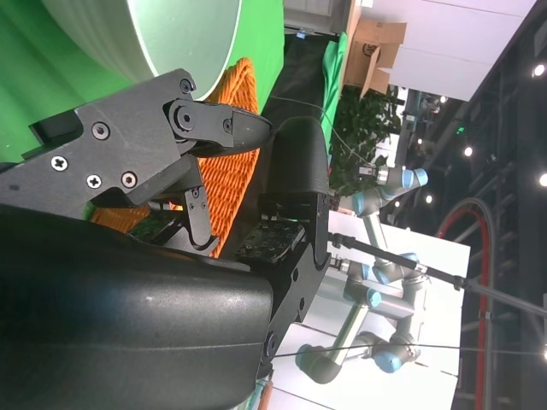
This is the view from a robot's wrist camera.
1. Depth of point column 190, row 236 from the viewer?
16.9 centimeters.
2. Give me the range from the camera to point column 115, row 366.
6.4 centimeters.
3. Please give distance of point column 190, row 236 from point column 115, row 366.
10.6 centimeters.
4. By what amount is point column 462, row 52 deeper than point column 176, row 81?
208.6 centimeters.
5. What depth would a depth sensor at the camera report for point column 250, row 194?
99.8 centimeters.
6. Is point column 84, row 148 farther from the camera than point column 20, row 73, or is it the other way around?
Point column 20, row 73.
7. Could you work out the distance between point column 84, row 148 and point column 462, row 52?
267.0 centimeters.
